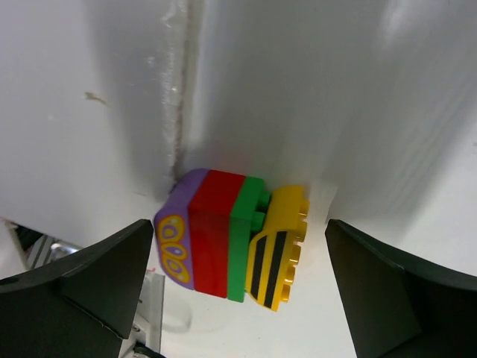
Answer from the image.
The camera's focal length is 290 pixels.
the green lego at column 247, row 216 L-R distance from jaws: Right by 4 mm.
